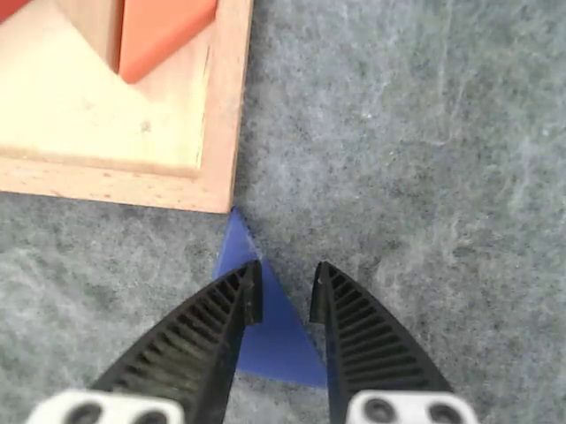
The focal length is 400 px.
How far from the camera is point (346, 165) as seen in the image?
0.448ft

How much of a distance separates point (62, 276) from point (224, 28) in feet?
0.309

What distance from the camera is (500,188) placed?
0.140 m

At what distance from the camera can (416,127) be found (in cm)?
13.7

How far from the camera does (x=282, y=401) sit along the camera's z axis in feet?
0.451

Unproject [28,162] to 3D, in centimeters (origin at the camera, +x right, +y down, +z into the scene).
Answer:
(-7.4, -1.3, 11.9)

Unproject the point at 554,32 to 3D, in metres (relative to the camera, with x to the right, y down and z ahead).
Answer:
(0.096, -0.061, 0.139)

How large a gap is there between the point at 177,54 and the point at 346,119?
5.9 cm

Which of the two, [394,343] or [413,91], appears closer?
[394,343]

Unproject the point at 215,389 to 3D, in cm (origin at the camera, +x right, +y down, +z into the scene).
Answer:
(-1.3, 3.8, 8.5)

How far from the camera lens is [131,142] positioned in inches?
5.06

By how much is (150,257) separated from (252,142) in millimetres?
51

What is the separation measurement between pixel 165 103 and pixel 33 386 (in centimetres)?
10.3

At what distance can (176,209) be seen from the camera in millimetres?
134

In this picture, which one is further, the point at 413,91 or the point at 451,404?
the point at 413,91

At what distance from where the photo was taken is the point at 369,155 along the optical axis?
0.449 ft

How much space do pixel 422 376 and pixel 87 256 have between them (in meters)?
0.106

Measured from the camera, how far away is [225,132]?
0.400ft

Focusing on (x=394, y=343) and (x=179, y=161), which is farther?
(x=179, y=161)

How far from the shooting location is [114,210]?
132 mm
